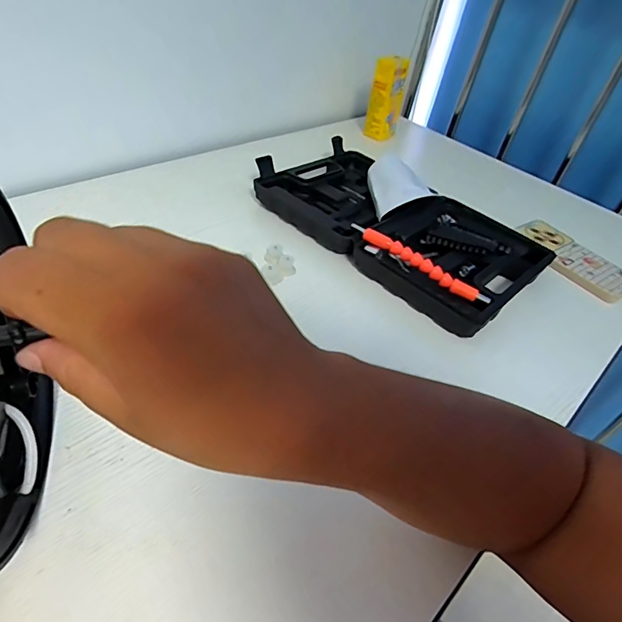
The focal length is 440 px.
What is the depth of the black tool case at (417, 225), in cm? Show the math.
Edge pixels: (258, 157), (509, 302)
Physical size ~ 36.5 cm
Size in pixels = sqrt((509 - 258)**2 + (302 - 157)**2) = 290 px
Depth = focal length * physical size / size in pixels = 440 * 36.5 / 290 = 55.4 cm
